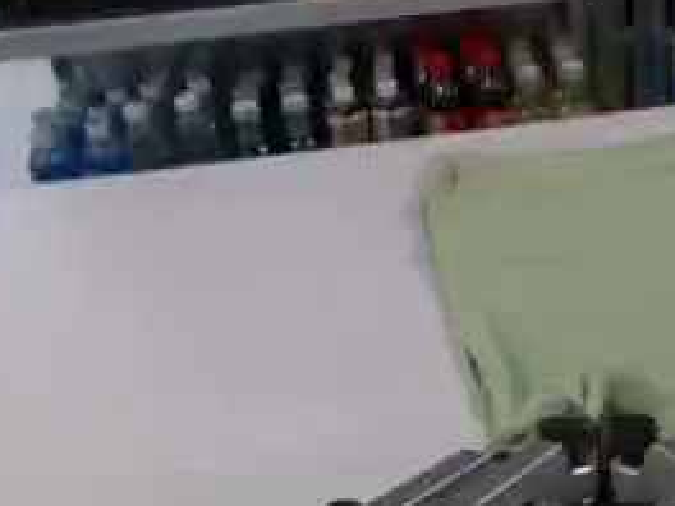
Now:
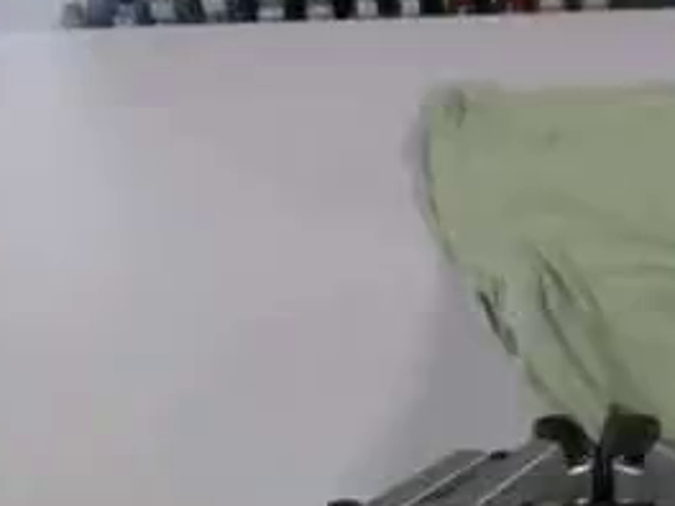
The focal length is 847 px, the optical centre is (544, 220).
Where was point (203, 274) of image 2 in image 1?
[233, 482]
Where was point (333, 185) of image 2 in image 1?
[357, 352]
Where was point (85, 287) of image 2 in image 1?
out of view
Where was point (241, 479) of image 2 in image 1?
out of view
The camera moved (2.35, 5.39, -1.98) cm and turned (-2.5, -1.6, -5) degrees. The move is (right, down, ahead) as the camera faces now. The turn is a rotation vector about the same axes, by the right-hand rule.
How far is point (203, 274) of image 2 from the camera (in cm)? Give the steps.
Same point in image 1: (233, 482)
Lens distortion: small
Without the rotation = (233, 482) rotated by (2.5, 1.6, 5) degrees = (243, 413)
Shift in y = 413 - 274 = 139 px
Pixels from centre = 413 - 220 = 193 px
Depth = (focal length * move down - pixels from centre * move ahead) / shift = (847 * 5.39 - 193 * (-1.98)) / 139 = (4565.33 - (-382.14)) / 139 = 4947.47 / 139 = 35.6 cm
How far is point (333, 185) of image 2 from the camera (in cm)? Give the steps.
Same point in image 1: (357, 352)
Lens distortion: small
Without the rotation = (357, 352) rotated by (2.5, 1.6, 5) degrees = (374, 298)
Shift in y = 298 - 185 = 113 px
Pixels from centre = 298 - 220 = 78 px
Depth = (focal length * move down - pixels from centre * move ahead) / shift = (847 * 5.39 - 78 * (-1.98)) / 113 = (4565.33 - (-154.44)) / 113 = 4719.77 / 113 = 41.8 cm
